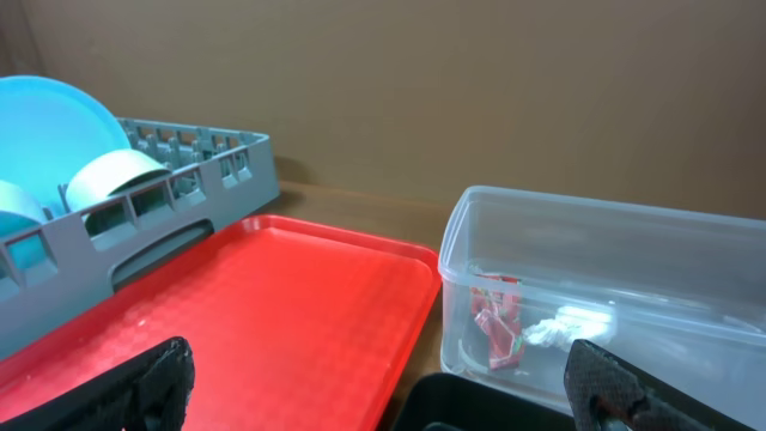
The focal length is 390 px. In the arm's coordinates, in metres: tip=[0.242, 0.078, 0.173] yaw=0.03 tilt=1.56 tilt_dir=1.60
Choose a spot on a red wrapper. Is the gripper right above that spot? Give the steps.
Red wrapper: at (496, 310)
Spot straight below the gripper: below the picture
Gap right in the picture ≈ 0.081 m
Gap up in the picture ≈ 0.145 m
Picture right, in the arm's axes = (cos(yaw), sin(yaw)) = (cos(0.03), sin(0.03)) = (1.000, 0.030)
Picture up, in the arm's axes = (-sin(yaw), cos(yaw)) = (-0.030, 1.000)
Move = gap right × picture right + gap up × picture up = 0.081 × (1.000, 0.030) + 0.145 × (-0.030, 1.000) = (0.077, 0.147) m
New position = tip + move = (0.242, 0.078) + (0.077, 0.147) = (0.319, 0.225) m
Length of the move = √(0.077² + 0.147²) = 0.166 m
Lined up (within 0.02 m)? 0.166 ≥ 0.02, so no
